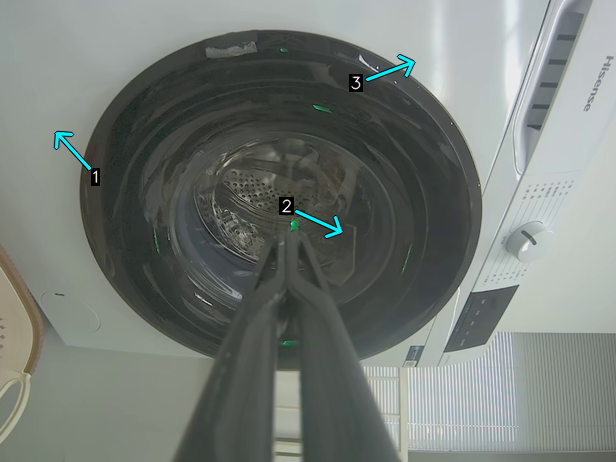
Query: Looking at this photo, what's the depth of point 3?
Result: 305 millimeters.
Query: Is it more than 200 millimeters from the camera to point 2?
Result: Yes.
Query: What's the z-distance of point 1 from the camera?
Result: 362 millimeters.
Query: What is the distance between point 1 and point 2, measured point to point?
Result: 390 millimeters.
